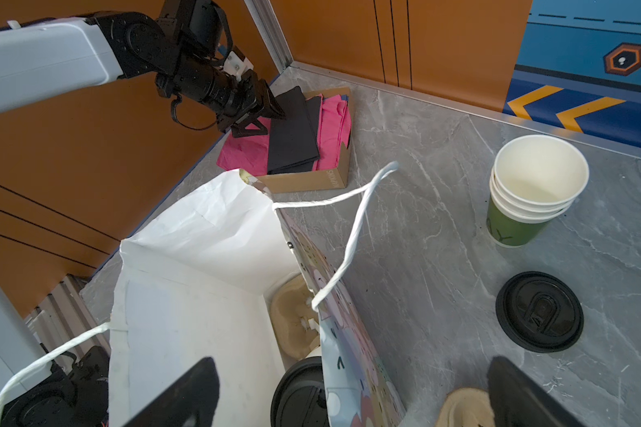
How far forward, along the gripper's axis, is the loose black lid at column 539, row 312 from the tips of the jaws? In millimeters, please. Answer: It's 185 millimetres.
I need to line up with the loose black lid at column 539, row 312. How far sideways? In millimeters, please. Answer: Roughly 222 millimetres to the right for the loose black lid at column 539, row 312.
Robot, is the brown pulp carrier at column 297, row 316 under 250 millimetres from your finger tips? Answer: No.
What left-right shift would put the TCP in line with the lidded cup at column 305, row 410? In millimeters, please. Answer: Just about 42 millimetres to the left.
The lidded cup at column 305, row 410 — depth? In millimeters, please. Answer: I'd say 234 millimetres.
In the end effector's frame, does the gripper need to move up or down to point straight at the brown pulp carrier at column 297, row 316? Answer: In the gripper frame, the vertical direction toward the brown pulp carrier at column 297, row 316 is down.
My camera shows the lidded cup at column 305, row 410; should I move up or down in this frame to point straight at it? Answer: Direction: down.
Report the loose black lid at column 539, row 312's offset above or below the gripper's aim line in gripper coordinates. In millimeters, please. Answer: For the arm to point straight at the loose black lid at column 539, row 312, its up/down shift in the gripper's own frame is 156 millimetres down.
